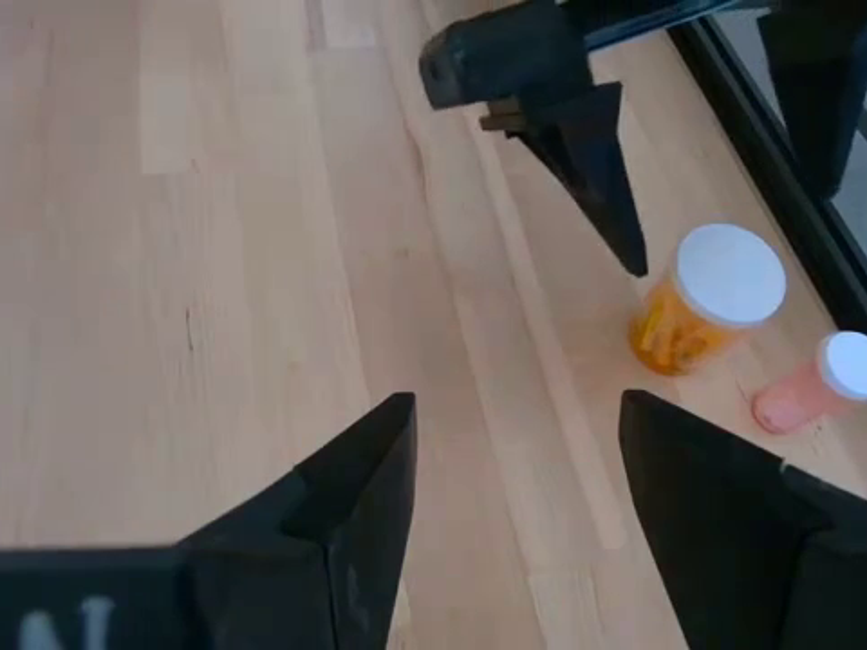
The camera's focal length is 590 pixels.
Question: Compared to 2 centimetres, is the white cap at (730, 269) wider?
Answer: Yes.

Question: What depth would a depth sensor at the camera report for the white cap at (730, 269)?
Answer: 23.0 centimetres or so.

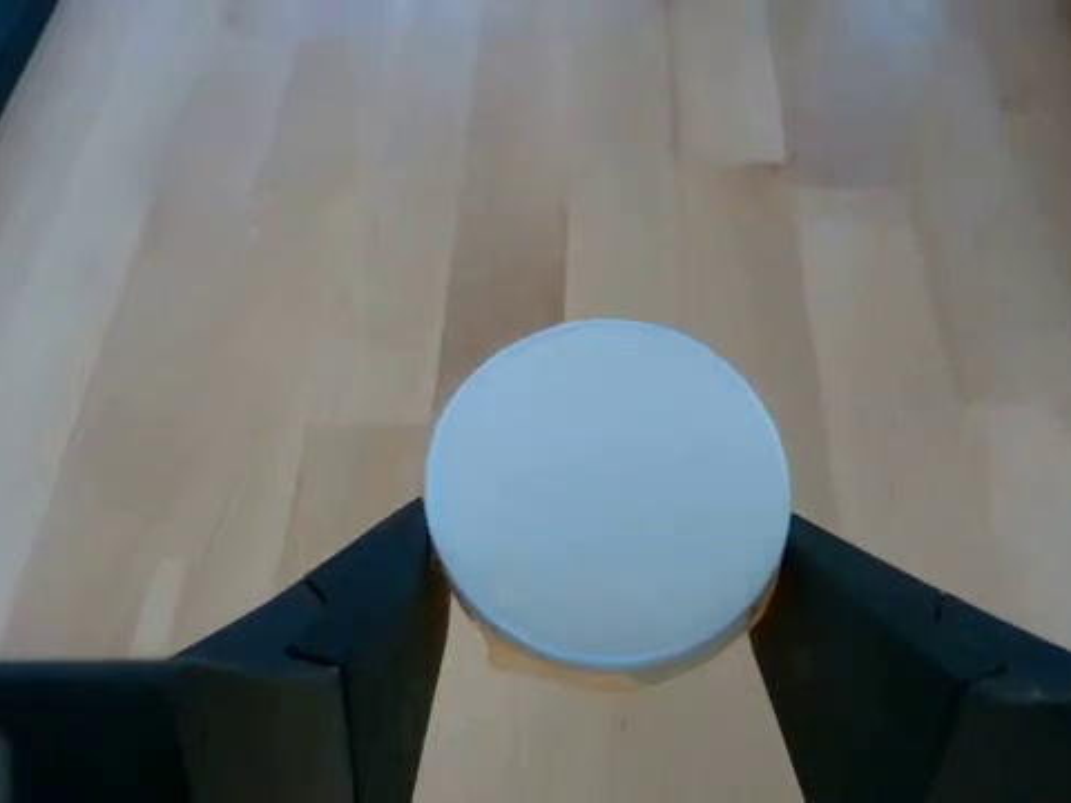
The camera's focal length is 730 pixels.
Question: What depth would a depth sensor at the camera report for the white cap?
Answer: 8.9 centimetres or so.

